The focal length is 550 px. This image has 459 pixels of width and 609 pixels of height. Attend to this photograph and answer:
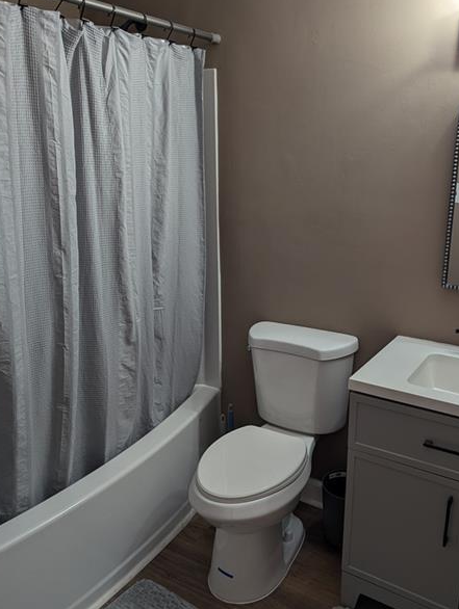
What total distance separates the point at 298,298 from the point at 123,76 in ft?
3.63

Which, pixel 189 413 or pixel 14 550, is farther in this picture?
pixel 189 413

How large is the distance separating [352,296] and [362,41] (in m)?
0.96

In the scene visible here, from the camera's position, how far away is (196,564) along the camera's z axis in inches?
86.5

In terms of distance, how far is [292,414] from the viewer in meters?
2.26

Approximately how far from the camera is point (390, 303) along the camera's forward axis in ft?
7.00

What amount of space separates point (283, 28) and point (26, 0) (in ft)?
3.72

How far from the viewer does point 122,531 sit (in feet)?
6.82

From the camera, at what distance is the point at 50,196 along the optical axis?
1747 mm

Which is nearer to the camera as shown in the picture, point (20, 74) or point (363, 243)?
point (20, 74)

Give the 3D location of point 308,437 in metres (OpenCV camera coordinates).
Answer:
(0.32, 0.54, 2.25)

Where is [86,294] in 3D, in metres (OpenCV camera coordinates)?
(-0.49, -0.04, 1.94)

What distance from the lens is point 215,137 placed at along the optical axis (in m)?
2.40

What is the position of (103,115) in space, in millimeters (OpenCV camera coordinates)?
(-423, -637, 1873)

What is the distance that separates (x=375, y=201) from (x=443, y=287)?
414 mm

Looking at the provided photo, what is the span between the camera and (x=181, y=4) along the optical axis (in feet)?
7.76

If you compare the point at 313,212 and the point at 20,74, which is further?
the point at 313,212

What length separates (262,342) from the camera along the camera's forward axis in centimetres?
225

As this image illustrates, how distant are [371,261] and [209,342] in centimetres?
89

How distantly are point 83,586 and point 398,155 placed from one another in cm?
189

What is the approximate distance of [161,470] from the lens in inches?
88.6
